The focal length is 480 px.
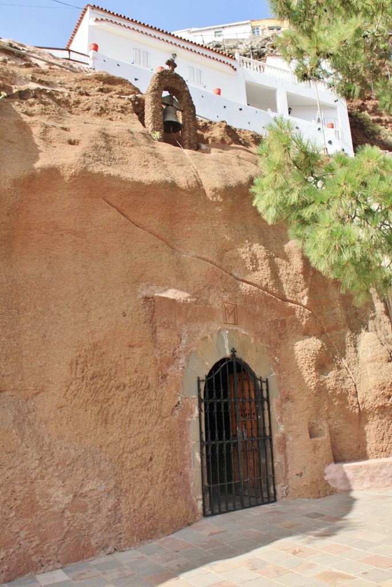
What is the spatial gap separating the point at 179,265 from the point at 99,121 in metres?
2.54

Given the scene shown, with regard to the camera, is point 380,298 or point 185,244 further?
point 380,298

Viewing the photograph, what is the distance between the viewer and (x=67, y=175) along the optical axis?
19.6ft

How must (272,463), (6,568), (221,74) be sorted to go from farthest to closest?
(221,74), (272,463), (6,568)

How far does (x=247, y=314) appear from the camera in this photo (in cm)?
697

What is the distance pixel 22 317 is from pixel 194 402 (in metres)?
2.34

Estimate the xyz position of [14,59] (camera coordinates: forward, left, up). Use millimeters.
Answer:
(7746, 2913, 3754)

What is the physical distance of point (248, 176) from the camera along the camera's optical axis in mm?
7777

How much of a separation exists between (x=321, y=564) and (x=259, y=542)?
0.83 metres

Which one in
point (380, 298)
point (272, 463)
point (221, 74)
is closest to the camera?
point (272, 463)

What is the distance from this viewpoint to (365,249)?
5.64 m

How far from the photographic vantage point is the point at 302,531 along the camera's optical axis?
5.34 metres

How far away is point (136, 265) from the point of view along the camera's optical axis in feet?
20.3

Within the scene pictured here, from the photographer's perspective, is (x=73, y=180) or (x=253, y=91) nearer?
(x=73, y=180)

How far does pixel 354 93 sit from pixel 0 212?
20.5 ft

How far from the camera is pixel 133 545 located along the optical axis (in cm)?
505

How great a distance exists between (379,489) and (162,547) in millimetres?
3514

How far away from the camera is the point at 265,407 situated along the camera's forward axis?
693 centimetres

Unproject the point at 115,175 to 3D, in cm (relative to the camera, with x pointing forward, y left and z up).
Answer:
(632, 105, 155)

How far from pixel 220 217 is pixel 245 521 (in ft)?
13.6

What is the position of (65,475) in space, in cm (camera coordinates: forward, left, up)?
(484, 130, -182)

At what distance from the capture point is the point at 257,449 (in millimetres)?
6828
